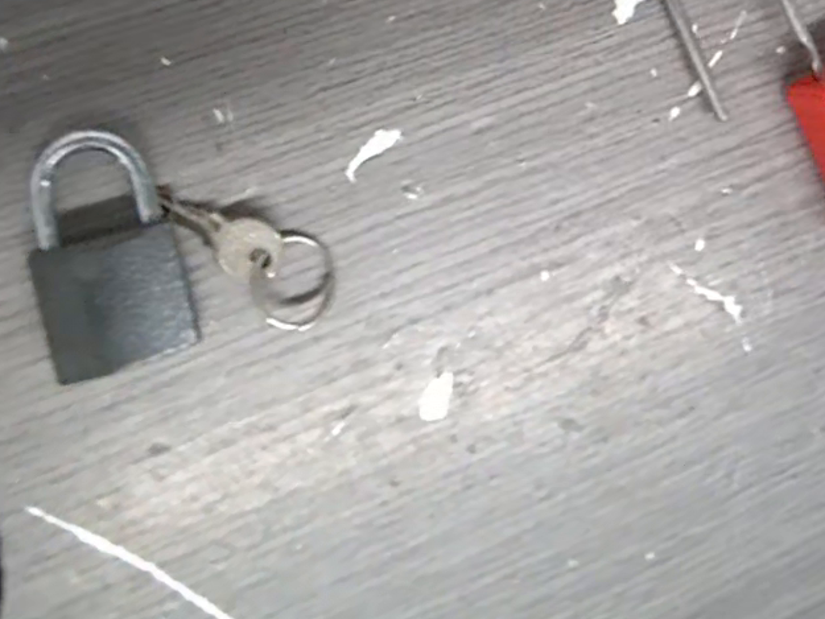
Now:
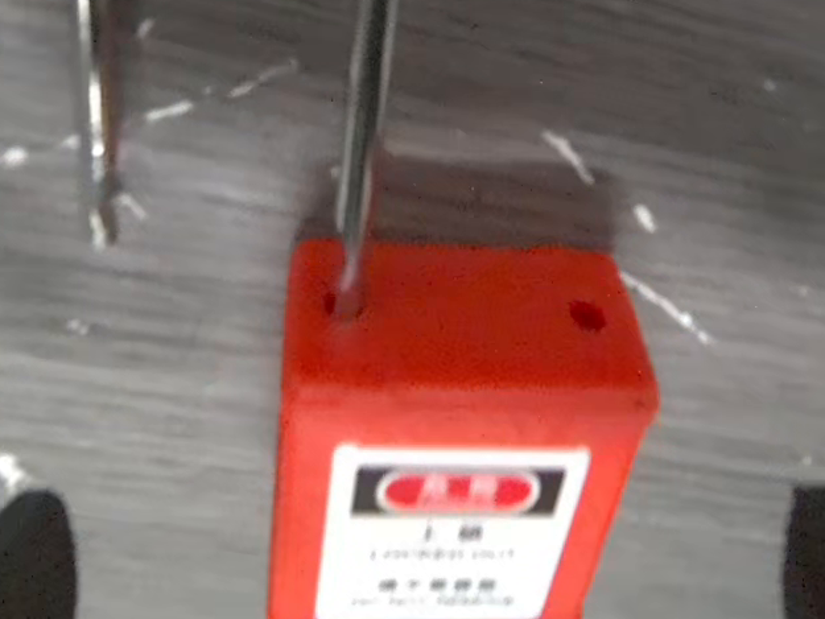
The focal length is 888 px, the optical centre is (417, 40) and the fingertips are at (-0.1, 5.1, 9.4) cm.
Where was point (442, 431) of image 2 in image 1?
out of view
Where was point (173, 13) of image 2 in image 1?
[700, 17]
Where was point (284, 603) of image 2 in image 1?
out of view
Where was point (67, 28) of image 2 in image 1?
[674, 40]
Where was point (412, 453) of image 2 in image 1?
out of view
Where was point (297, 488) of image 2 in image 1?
out of view
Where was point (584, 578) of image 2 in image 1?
out of view
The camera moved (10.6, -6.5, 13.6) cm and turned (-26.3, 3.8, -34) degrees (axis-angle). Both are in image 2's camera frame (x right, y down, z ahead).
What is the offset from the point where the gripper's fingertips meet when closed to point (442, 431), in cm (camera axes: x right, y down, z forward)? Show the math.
Same point in image 1: out of view, so can't triangulate
Depth ≈ 8.9 cm
Right of the camera ≈ 0.3 cm
Down from the camera ≈ 3.7 cm
Offset = (right, down, depth) − fingertips = (0.3, 3.7, 8.9) − (-0.1, 5.1, 9.4) = (0.4, -1.4, -0.5) cm
Between the fingers? maybe
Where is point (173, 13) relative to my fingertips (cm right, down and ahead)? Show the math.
Same point in image 1: (700, 17)
Lens distortion: small
Corrected for the turn = (700, 17) rotated by (26.3, -3.8, 34) degrees = (744, -229)
Shift in x = 744 − 173 = 571 px
Pixels from centre = 744 − 417 = 327 px
Depth = (focal length × move right − pixels from centre × move ahead) / shift = (888 × 10.6 − 327 × 13.6) / 571 = (9412.8 − 4447.2) / 571 = 4965.6 / 571 = 8.7 cm
Right of the camera = (x − centre x) × depth / focal length = (173 − 417) × 8.7 / 888 = -2.4 cm
Down from the camera = (y − centre y) × depth / focal length = (13 − 40) × 8.7 / 888 = -0.3 cm
Offset = (right, down, depth) − fingertips = (-2.4, -0.3, 8.7) − (-0.1, 5.1, 9.4) = (-2.3, -5.4, -0.7) cm
Between the fingers? no
